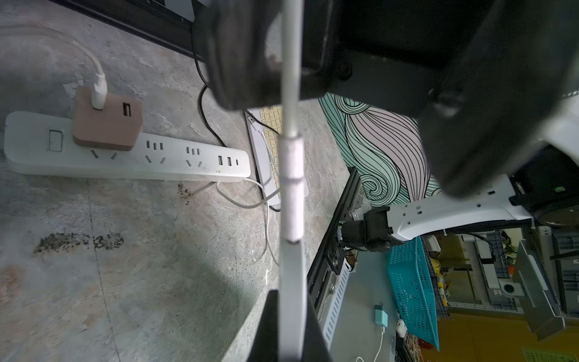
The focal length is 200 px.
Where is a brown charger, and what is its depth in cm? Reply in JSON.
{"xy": [109, 127], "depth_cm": 16.6}
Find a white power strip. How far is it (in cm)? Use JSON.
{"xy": [178, 166], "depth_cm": 23.0}
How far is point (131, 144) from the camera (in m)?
0.187
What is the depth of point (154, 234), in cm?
22.0
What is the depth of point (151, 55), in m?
0.265
